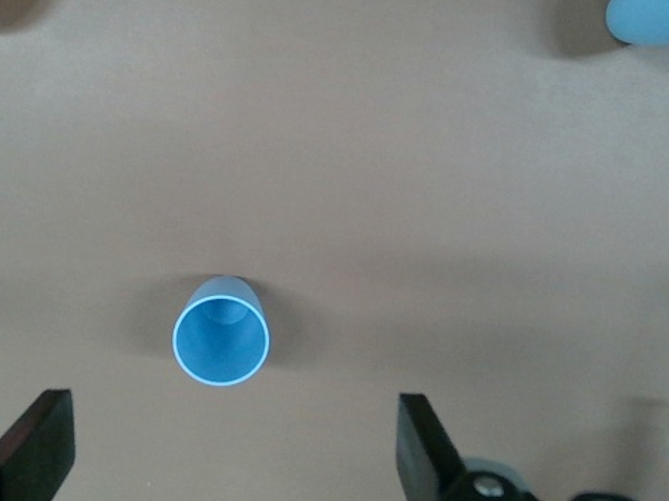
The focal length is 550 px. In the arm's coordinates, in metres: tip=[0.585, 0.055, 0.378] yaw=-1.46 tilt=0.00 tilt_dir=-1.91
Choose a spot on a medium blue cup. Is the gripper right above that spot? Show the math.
Medium blue cup: at (221, 338)
Spot straight below the gripper: (260, 221)
Gap right in the image: about -0.038 m
Gap up in the image: about -0.107 m
Image right, in the arm's axes = (cos(yaw), sin(yaw)) = (cos(-1.46), sin(-1.46)) = (0.111, -0.994)
Image up, in the arm's axes = (-sin(yaw), cos(yaw)) = (0.994, 0.111)
Move = gap right * image right + gap up * image up = -0.038 * (0.111, -0.994) + (-0.107) * (0.994, 0.111) = (-0.111, 0.026) m
Goal = tip + move = (0.585, 0.055) + (-0.111, 0.026) = (0.474, 0.081) m
Length of the move = sqrt((-0.111)^2 + 0.026^2) = 0.114 m
Lined up (within 0.02 m)? 0.114 >= 0.02, so no
